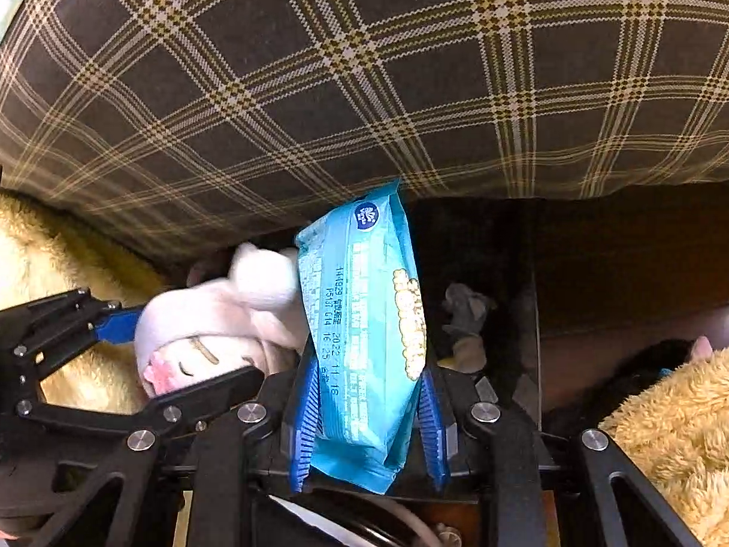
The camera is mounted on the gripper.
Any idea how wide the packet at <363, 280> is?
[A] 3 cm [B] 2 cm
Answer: A
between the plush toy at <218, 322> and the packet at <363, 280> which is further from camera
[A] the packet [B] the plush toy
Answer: B
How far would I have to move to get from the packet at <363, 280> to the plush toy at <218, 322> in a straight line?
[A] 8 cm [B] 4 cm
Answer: A
